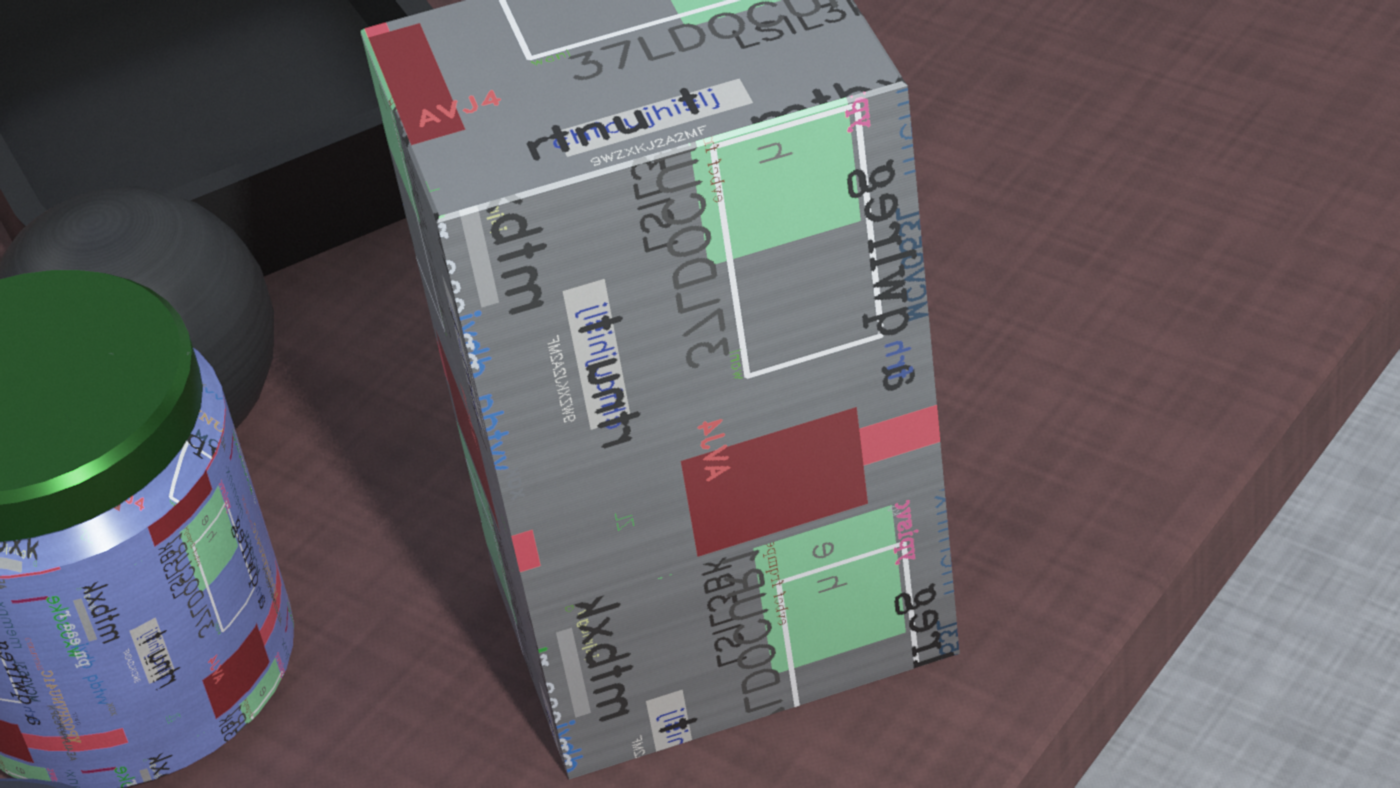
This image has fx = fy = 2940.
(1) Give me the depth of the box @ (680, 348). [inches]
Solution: 23.8 inches
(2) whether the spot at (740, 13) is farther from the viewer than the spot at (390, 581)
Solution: No
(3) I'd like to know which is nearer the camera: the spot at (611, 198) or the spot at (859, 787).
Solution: The spot at (611, 198)
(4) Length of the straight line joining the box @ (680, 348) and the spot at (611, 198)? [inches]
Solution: 1.7 inches
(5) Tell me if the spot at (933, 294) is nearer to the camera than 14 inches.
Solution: No
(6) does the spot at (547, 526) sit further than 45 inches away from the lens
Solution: No
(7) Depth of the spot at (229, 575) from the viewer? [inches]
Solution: 26.5 inches
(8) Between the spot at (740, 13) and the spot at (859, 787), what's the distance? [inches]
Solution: 7.1 inches
